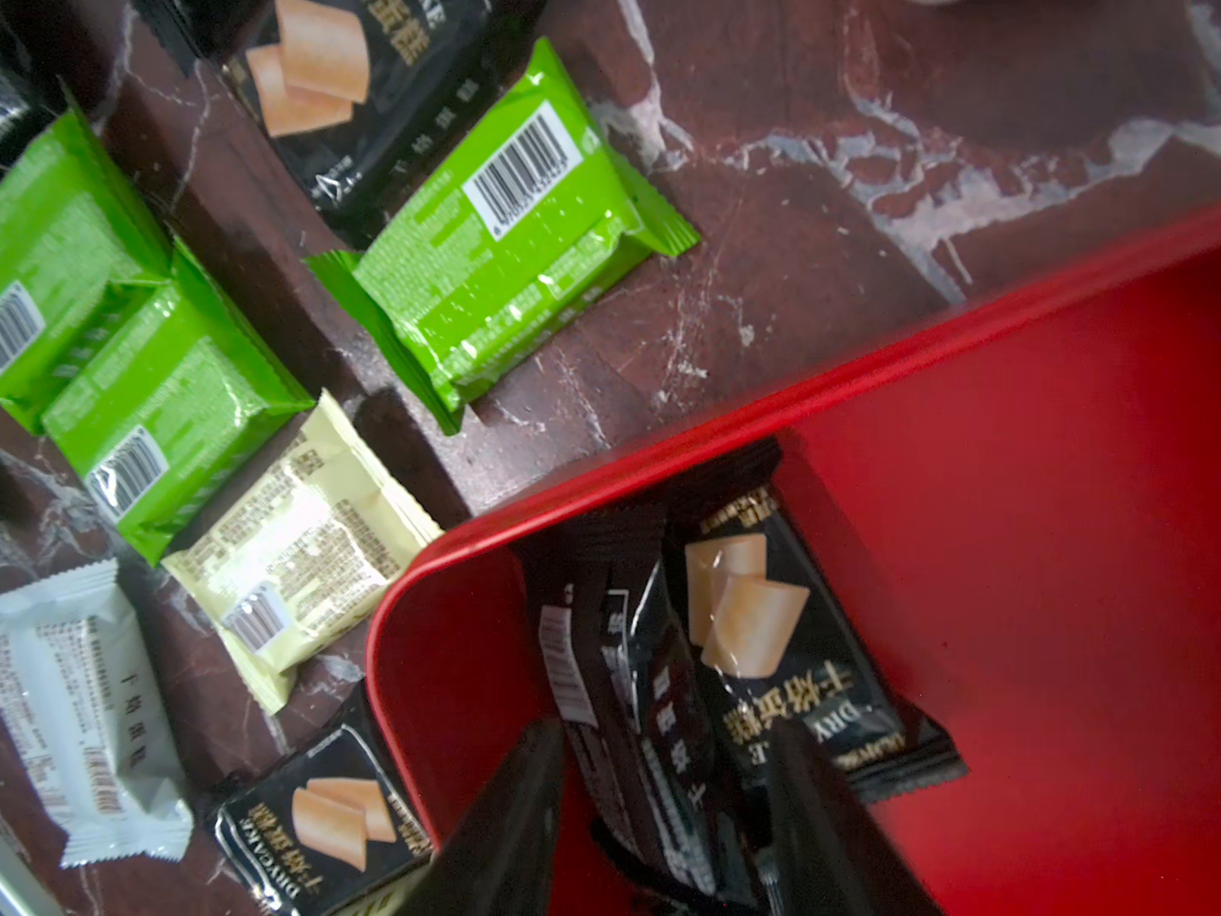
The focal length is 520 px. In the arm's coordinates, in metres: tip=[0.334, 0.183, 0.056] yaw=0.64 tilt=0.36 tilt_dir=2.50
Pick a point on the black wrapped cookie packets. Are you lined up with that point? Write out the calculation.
Black wrapped cookie packets: at (631, 634)
Where the gripper would land: (671, 702)
Gap right in the picture ≈ -0.008 m
Gap up in the picture ≈ 0.015 m
Picture right, in the arm's axes = (cos(yaw), sin(yaw)) = (cos(0.64), sin(0.64)) = (0.802, 0.597)
Picture up, in the arm's axes = (-sin(yaw), cos(yaw)) = (-0.597, 0.802)
Move = gap right × picture right + gap up × picture up = -0.008 × (0.802, 0.597) + 0.015 × (-0.597, 0.802) = (-0.015, 0.007) m
New position = tip + move = (0.334, 0.183) + (-0.015, 0.007) = (0.319, 0.190) m
Distance to move = √((-0.015)² + 0.007²) = 0.017 m
Lined up (within 0.02 m)? 0.017 < 0.02, so yes
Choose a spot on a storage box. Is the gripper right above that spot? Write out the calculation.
Storage box: at (1091, 475)
Where the gripper would land: (671, 702)
Gap right in the picture ≈ 0.092 m
Gap up in the picture ≈ 0.042 m
Picture right, in the arm's axes = (cos(yaw), sin(yaw)) = (cos(0.64), sin(0.64)) = (0.802, 0.597)
Picture up, in the arm's axes = (-sin(yaw), cos(yaw)) = (-0.597, 0.802)
Move = gap right × picture right + gap up × picture up = 0.092 × (0.802, 0.597) + 0.042 × (-0.597, 0.802) = (0.049, 0.089) m
New position = tip + move = (0.334, 0.183) + (0.049, 0.089) = (0.383, 0.272) m
Distance to move = √(0.049² + 0.089²) = 0.102 m
Lined up (within 0.02 m)? 0.102 ≥ 0.02, so no
